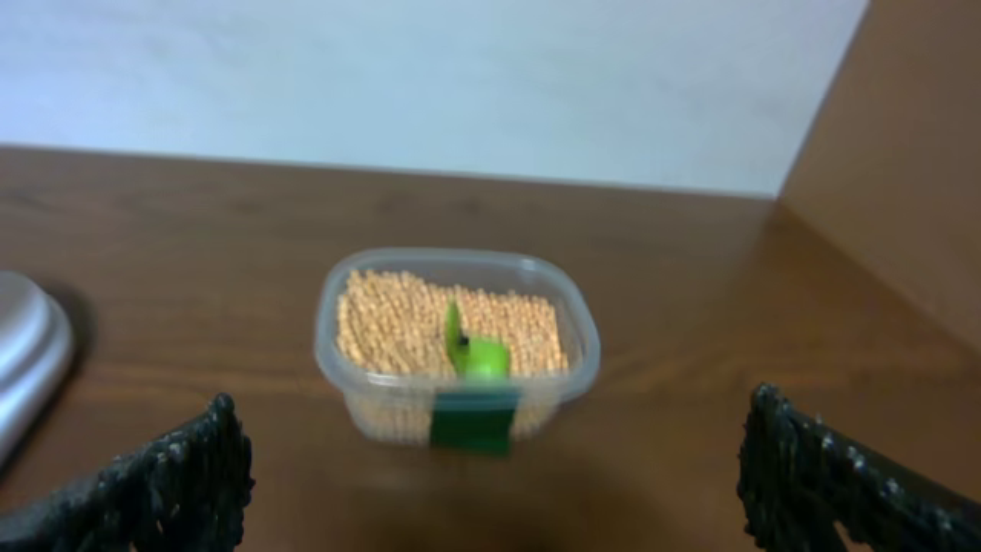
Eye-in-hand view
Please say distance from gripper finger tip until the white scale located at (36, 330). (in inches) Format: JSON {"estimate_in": 12.5}
